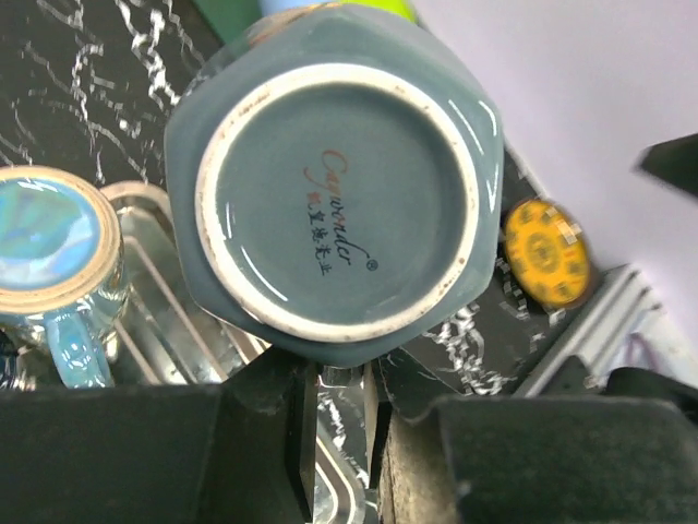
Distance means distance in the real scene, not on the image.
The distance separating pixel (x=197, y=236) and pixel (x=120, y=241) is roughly 0.197 metres.
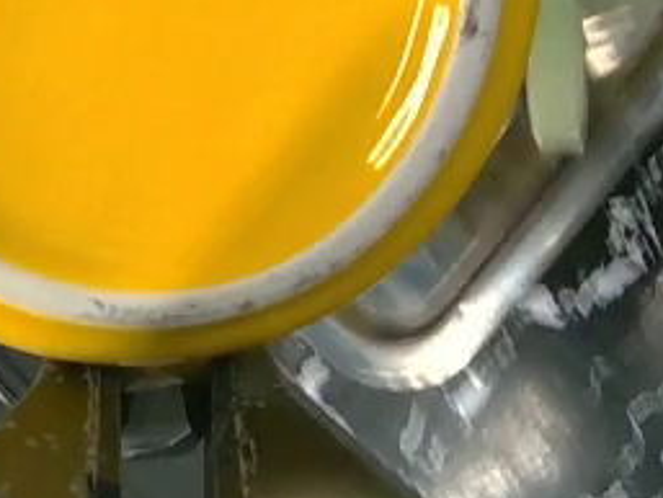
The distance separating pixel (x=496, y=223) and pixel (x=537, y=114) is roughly 0.057 metres.
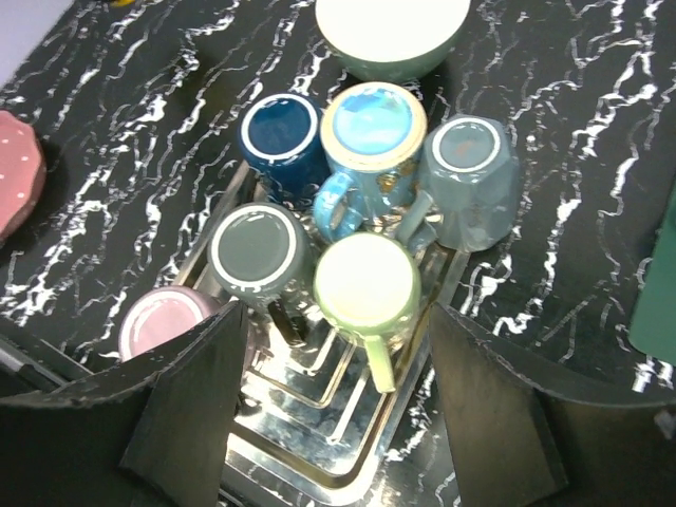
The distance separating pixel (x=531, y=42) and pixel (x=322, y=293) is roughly 0.385 metres.
